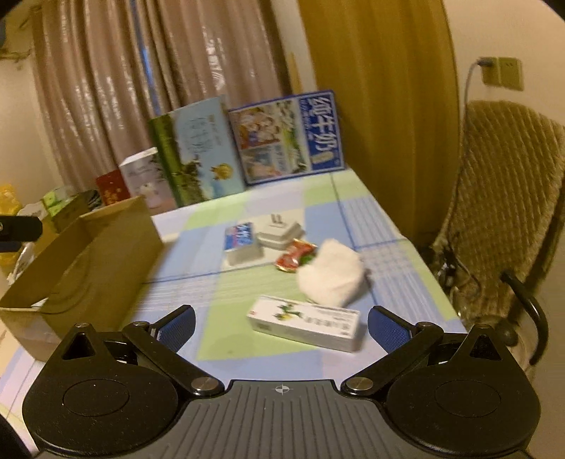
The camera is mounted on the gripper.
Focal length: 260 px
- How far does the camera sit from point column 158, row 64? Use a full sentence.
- The depth of point column 158, row 64 is 1.191 m.
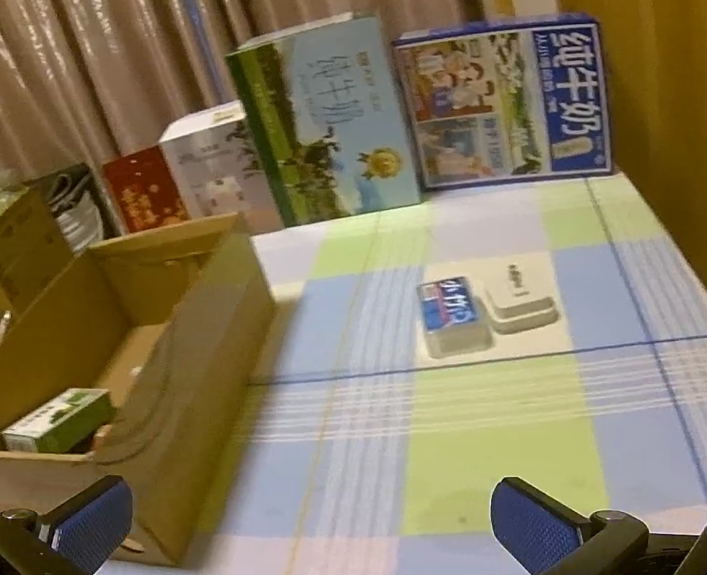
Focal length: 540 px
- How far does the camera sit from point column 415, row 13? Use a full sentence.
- The depth of point column 415, row 13 is 1.490 m.
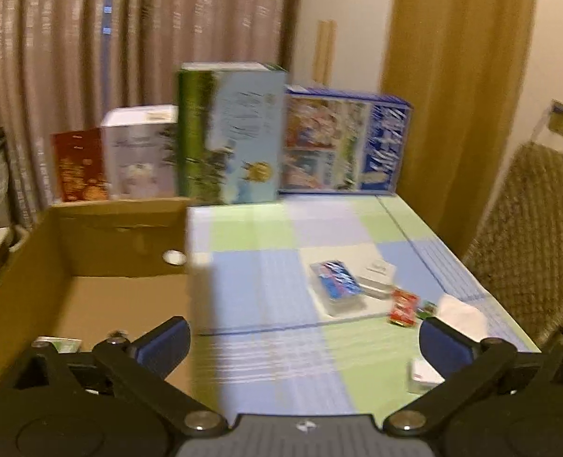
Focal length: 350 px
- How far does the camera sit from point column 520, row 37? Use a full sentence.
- The depth of point column 520, row 37 is 0.750 m.
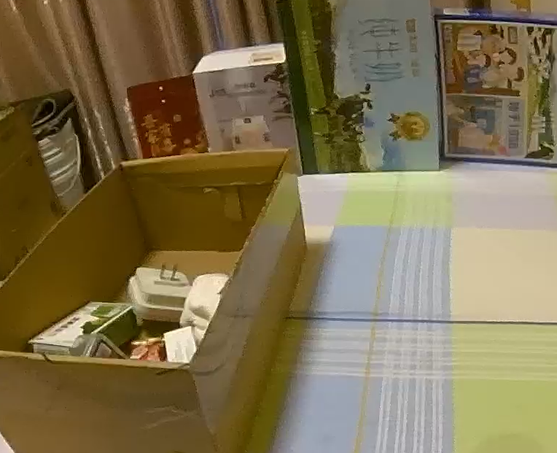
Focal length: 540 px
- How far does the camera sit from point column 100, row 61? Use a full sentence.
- The depth of point column 100, row 61 is 1.766 m.
